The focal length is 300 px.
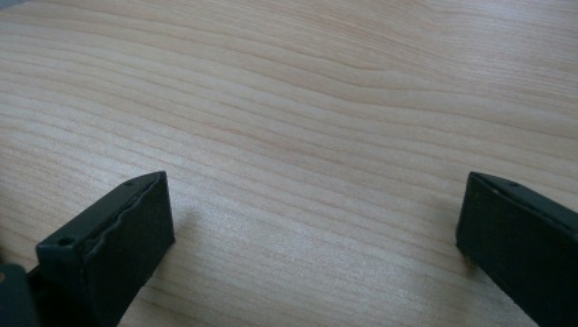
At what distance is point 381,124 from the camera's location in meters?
0.114

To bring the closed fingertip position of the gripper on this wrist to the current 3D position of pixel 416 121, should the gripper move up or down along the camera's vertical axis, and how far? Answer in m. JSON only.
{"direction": "up", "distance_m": 0.022}

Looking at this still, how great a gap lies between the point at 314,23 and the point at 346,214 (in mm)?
93

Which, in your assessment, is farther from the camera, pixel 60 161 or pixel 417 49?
pixel 417 49

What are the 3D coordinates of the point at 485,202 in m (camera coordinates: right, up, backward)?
(0.049, -0.010, -0.074)

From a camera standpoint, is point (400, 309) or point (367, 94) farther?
point (367, 94)

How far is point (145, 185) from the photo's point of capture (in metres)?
0.073

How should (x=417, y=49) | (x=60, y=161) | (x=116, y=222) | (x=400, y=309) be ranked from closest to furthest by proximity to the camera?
(x=116, y=222)
(x=400, y=309)
(x=60, y=161)
(x=417, y=49)

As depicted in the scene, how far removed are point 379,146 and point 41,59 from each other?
150 mm

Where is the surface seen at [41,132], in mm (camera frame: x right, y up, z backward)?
(-95, 12, -113)

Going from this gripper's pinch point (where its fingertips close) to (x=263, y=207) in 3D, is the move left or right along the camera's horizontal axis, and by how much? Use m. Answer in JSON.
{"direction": "left", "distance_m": 0.017}

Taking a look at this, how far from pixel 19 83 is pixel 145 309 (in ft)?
0.367

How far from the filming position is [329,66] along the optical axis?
0.417 feet

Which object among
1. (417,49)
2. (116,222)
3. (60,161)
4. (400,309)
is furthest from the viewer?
(417,49)

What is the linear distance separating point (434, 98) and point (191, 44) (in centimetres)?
10.8

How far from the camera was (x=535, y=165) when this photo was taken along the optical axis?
0.105 metres

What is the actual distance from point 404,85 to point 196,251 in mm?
102

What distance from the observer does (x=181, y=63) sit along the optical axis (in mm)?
129

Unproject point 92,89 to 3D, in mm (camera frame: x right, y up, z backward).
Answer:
(-82, 31, -123)

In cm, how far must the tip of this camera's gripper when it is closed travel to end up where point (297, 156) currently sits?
1.2

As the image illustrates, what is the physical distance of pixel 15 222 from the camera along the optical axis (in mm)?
97

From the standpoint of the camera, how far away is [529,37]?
0.439 ft

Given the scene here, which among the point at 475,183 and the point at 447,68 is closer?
the point at 475,183

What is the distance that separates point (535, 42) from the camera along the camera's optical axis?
0.433 feet

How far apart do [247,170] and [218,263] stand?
0.032 m

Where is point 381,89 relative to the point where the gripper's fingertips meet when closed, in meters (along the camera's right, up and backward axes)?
(0.029, 0.037, -0.009)

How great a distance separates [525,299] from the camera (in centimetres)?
6.5
